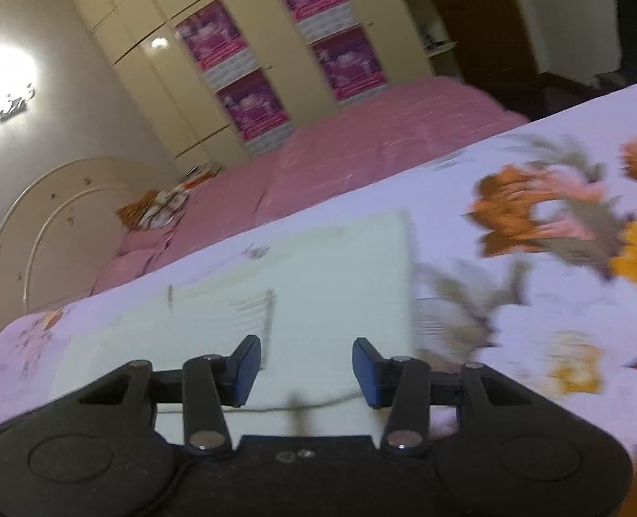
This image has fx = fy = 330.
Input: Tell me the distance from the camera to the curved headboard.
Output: Roughly 3.9 feet
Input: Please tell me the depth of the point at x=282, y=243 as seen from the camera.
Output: Roughly 1.1 feet
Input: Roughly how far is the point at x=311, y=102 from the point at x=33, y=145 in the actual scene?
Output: Roughly 6.0 feet
